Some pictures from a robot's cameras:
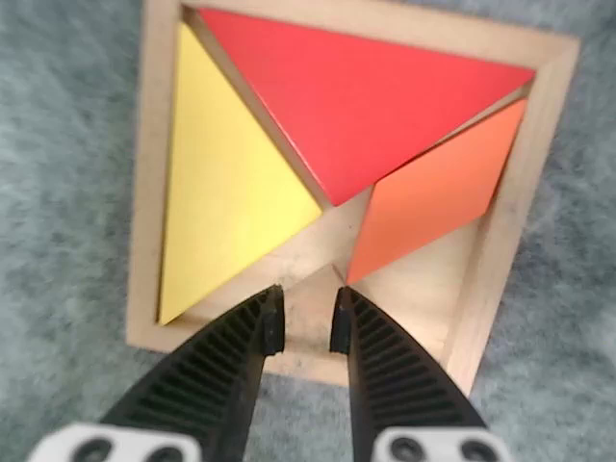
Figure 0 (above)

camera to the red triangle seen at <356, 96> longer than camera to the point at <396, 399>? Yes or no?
Yes.

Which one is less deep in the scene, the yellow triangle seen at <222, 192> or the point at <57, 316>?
The yellow triangle seen at <222, 192>.

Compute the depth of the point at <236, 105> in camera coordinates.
5.1 in.

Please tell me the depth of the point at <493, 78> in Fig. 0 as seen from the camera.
4.9 in.

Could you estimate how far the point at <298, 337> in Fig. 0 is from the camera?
6.1 in.

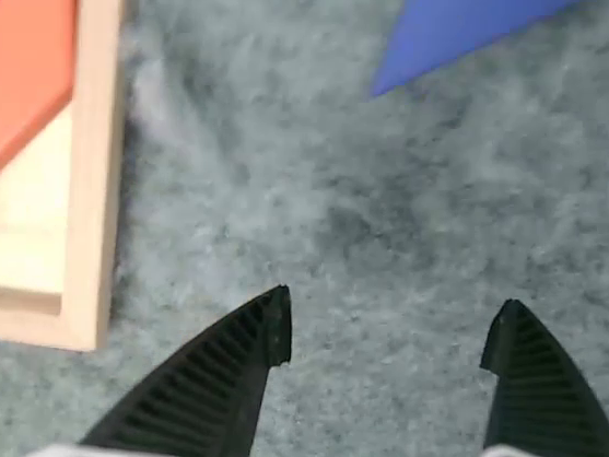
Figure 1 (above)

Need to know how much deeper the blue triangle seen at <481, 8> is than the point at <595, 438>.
1.8 in.

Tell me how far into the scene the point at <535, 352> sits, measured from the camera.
4.0 in.

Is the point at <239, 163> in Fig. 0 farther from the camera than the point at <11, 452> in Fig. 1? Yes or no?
No.

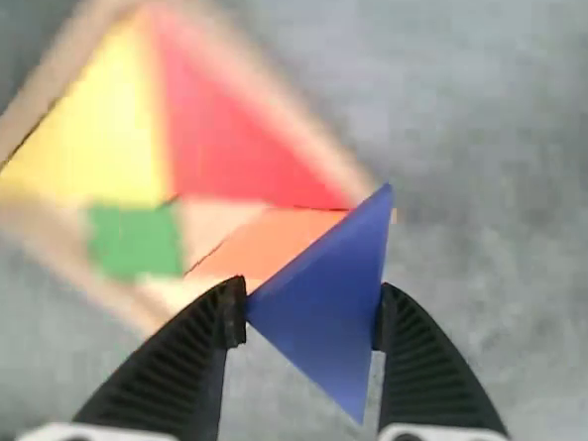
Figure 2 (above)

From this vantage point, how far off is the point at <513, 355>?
8.3 in.

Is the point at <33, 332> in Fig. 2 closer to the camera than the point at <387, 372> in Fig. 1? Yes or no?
No.

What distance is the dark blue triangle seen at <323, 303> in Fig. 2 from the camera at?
4.8 in.

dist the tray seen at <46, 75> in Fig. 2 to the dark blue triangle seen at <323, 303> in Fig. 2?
4.7 in.

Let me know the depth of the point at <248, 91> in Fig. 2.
6.0 in.

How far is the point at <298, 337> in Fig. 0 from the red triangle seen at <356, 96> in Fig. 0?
3.3 in.

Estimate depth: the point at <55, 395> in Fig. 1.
6.2 in.

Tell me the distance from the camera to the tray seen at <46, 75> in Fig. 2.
5.9 in.

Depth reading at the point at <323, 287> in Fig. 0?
5.9 in.

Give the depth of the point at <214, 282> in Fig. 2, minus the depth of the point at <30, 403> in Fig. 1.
1.0 in.

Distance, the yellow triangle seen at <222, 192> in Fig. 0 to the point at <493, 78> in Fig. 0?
3.4 in.

